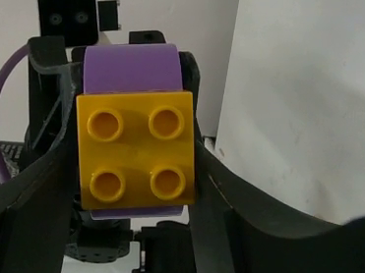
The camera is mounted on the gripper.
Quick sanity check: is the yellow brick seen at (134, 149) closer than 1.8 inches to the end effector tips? Yes
